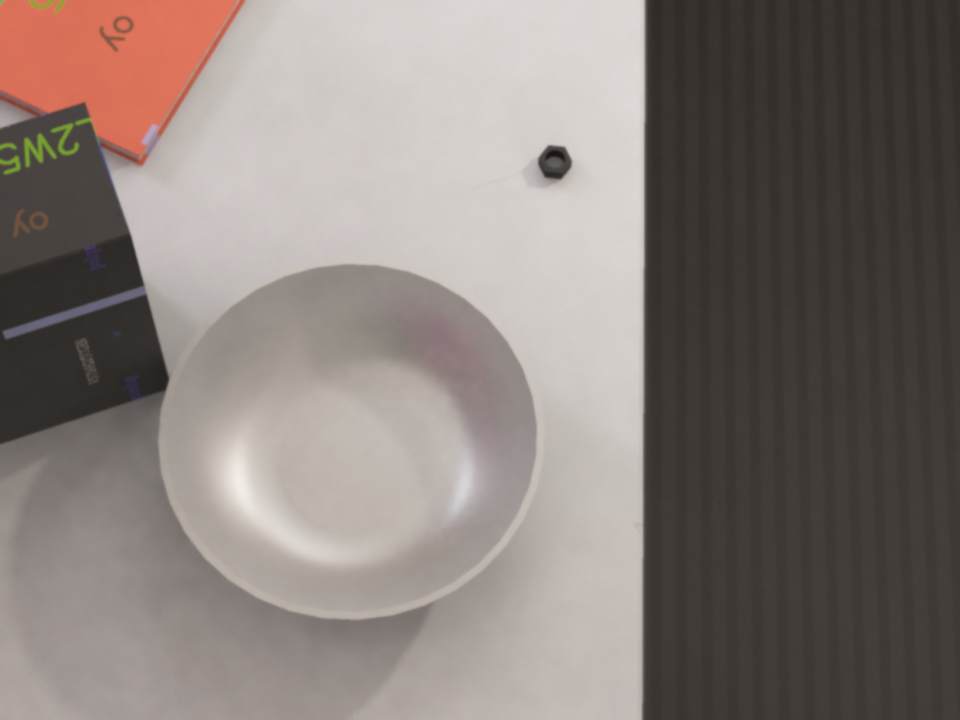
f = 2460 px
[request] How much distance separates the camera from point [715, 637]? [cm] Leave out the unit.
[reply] 166.1
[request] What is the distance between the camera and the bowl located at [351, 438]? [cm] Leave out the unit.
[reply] 101.6
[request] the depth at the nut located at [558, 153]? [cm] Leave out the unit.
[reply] 106.7
